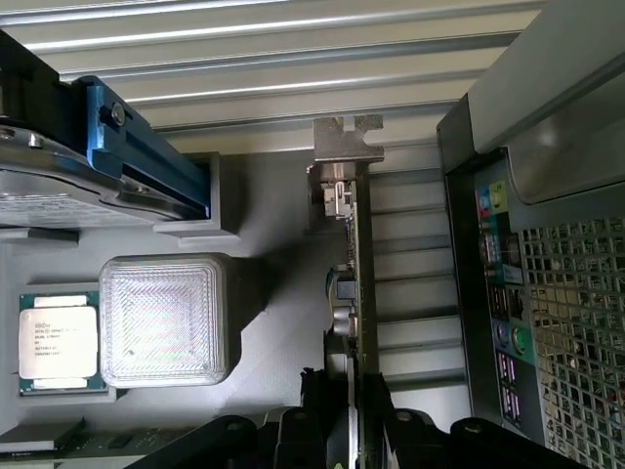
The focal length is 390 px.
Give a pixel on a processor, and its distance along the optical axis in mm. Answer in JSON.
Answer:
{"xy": [60, 341], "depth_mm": 205}

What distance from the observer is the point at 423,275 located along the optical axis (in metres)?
0.227

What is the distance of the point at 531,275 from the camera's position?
165mm

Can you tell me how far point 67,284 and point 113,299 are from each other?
0.531ft

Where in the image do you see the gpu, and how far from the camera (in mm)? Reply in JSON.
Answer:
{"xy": [356, 283], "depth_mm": 145}

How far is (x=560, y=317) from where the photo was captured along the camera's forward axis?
0.149 m

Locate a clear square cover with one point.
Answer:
(164,319)

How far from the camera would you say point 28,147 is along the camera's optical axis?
84 mm

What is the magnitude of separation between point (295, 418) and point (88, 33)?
0.850 feet

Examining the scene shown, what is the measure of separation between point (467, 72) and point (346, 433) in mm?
215

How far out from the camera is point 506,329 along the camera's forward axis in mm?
191

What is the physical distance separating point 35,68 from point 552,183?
0.162 meters

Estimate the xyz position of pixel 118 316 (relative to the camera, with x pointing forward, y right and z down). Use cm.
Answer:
(8.2, -4.1, 1.7)

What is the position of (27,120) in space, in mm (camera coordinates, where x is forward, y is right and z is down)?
(79, -59, -24)

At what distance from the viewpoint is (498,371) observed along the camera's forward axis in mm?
204

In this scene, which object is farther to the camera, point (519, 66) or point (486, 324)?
point (486, 324)

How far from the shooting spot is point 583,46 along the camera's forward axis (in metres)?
0.104

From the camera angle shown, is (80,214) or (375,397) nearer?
(375,397)

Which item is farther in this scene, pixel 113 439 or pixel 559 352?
pixel 113 439

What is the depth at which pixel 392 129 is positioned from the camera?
0.232 metres
